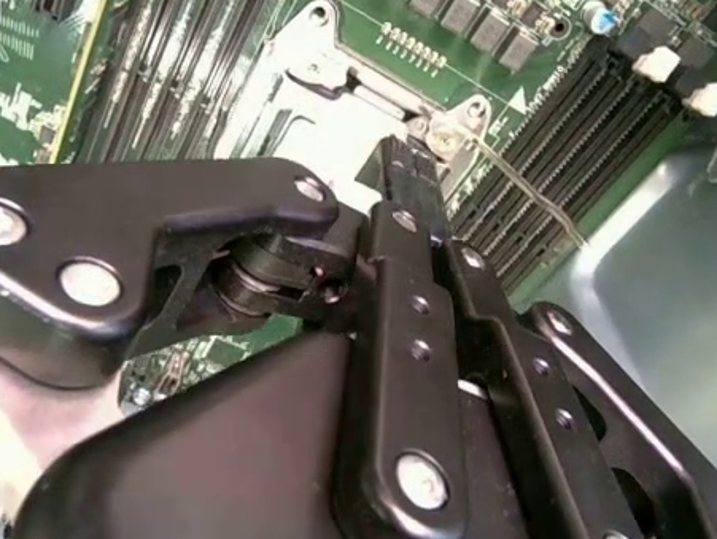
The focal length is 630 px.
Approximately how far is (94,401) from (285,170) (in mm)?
59

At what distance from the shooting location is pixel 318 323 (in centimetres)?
12.2

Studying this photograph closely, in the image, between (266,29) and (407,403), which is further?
(266,29)

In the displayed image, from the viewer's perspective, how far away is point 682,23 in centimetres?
18.7

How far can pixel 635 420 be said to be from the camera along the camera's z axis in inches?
4.31

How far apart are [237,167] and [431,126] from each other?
4.07 inches

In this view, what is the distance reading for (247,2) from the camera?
18.3cm

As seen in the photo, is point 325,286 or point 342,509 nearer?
point 342,509

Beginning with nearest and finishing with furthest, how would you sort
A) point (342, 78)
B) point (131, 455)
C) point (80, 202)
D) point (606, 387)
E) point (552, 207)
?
1. point (131, 455)
2. point (80, 202)
3. point (606, 387)
4. point (342, 78)
5. point (552, 207)

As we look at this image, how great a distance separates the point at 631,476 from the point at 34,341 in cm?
9.5

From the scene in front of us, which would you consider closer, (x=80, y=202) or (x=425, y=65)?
(x=80, y=202)

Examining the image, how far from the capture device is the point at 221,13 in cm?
18.4

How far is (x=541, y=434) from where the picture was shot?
0.277ft

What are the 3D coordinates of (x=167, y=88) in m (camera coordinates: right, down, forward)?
(-0.059, -0.056, 0.197)

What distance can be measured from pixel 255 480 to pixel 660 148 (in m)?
0.193

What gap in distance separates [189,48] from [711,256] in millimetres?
166

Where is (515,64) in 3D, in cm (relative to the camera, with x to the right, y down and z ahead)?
(4.6, -6.0, 18.8)

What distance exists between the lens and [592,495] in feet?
0.256

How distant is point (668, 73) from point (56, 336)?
17.3cm

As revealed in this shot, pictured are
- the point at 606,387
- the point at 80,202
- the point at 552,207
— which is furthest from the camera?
the point at 552,207

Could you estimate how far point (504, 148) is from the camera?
211 millimetres

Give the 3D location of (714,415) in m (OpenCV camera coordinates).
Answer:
(0.092, 0.038, 0.161)

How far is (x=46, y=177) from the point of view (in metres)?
0.082
